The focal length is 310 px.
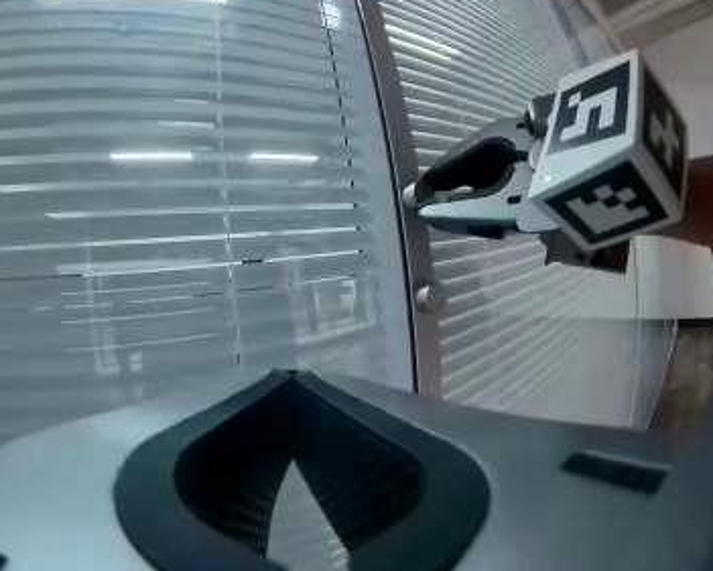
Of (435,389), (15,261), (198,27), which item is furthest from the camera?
(435,389)

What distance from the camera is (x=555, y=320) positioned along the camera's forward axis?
50.0 centimetres

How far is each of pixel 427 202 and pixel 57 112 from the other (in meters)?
0.31

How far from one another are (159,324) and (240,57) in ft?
0.76

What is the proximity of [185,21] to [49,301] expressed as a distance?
0.827 feet

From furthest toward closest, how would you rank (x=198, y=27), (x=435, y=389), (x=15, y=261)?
(x=435, y=389)
(x=198, y=27)
(x=15, y=261)

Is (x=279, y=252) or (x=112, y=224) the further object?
(x=279, y=252)

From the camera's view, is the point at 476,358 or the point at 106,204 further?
the point at 476,358

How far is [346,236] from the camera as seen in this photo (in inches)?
10.52

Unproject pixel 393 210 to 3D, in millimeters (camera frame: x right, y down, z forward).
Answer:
(36, -71, 290)

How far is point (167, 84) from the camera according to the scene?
173 millimetres

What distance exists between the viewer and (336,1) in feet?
0.83

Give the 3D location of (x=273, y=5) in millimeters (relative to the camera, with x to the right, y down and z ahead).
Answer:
(-70, -272, 215)

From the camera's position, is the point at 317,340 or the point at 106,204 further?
the point at 317,340

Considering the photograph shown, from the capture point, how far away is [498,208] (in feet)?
0.69

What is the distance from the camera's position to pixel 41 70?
0.372 ft

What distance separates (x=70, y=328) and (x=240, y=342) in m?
0.12

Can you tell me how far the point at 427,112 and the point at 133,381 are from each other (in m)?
0.39

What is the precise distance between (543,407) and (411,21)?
1.992 feet

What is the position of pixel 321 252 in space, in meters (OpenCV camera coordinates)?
(-0.028, -0.027, 0.255)

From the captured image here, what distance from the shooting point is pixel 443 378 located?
1.098 feet

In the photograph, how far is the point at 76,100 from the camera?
0.443 feet

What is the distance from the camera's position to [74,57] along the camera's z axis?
0.13 metres
